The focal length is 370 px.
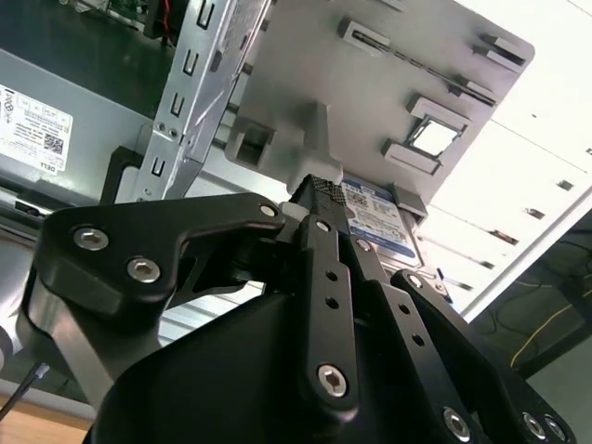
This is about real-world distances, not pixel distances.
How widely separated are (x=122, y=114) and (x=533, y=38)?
33.4cm

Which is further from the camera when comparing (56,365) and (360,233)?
(360,233)

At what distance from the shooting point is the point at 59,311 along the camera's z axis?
0.070m

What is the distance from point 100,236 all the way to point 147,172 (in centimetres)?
13.8

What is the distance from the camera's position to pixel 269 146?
32.8 centimetres

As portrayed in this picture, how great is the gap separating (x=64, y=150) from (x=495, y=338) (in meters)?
1.888

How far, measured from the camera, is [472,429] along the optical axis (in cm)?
6.6

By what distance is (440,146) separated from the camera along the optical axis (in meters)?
0.349

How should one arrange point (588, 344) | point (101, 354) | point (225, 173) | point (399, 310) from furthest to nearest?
1. point (588, 344)
2. point (225, 173)
3. point (399, 310)
4. point (101, 354)

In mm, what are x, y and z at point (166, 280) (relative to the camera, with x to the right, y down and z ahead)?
(-25, 11, 72)

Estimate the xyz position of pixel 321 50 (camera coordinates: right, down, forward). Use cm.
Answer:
(2.2, -14.8, 31.7)

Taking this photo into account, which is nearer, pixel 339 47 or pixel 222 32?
pixel 222 32

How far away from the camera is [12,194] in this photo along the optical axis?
0.219m

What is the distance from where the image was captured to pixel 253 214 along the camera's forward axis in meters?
0.109

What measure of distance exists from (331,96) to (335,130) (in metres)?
0.033

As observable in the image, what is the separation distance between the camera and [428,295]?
11.2cm

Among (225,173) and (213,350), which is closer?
(213,350)

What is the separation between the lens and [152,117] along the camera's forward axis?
0.660 feet

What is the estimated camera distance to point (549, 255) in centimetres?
139.8

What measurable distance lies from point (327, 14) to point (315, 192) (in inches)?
8.70

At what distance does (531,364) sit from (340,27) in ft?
6.600

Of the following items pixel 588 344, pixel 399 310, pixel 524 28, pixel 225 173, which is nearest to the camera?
pixel 399 310

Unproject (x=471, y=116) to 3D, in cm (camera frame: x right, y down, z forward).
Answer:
(16.3, -9.8, 34.0)
